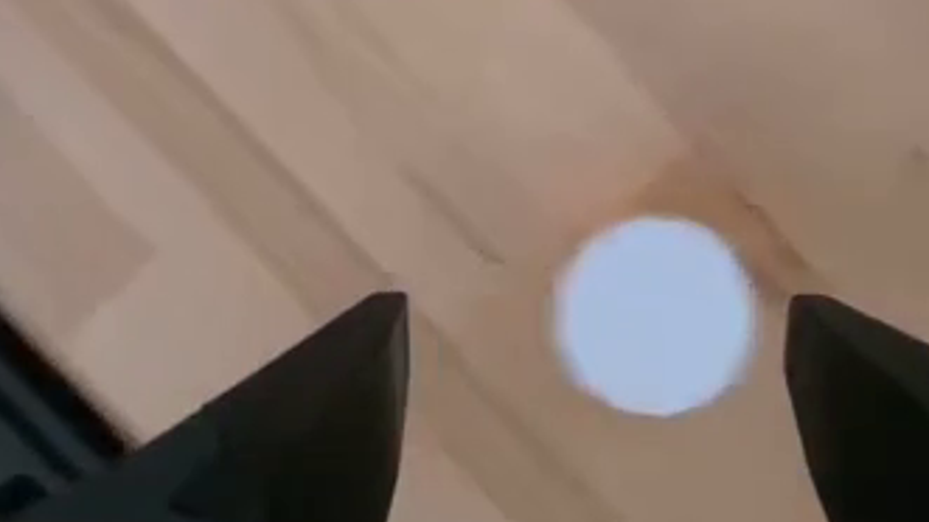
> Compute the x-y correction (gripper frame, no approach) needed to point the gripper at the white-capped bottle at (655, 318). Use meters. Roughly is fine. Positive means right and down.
0.02, 0.05
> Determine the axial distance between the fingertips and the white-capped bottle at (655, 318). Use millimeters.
86
